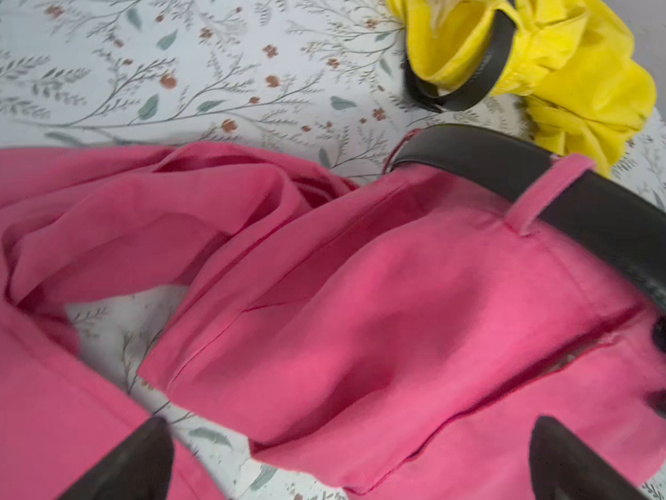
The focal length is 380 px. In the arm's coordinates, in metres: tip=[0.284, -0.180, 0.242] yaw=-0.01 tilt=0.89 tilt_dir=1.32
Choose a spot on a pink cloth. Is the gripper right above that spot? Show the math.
Pink cloth: at (380, 329)
Where the gripper would land: (289, 407)
Error right in the picture ≈ 0.043 m
Error up in the picture ≈ 0.038 m
Picture right, in the arm's axes = (cos(yaw), sin(yaw)) = (cos(-0.01), sin(-0.01)) = (1.000, -0.010)
Picture up, in the arm's axes = (-sin(yaw), cos(yaw)) = (0.010, 1.000)
Move = error right · picture right + error up · picture up = 0.043 · (1.000, -0.010) + 0.038 · (0.010, 1.000) = (0.043, 0.038) m
Target = tip + move = (0.284, -0.180) + (0.043, 0.038) = (0.327, -0.142) m
Distance to move = √(0.043² + 0.038²) = 0.057 m
Lined up (within 0.02 m)? 0.057 ≥ 0.02, so no
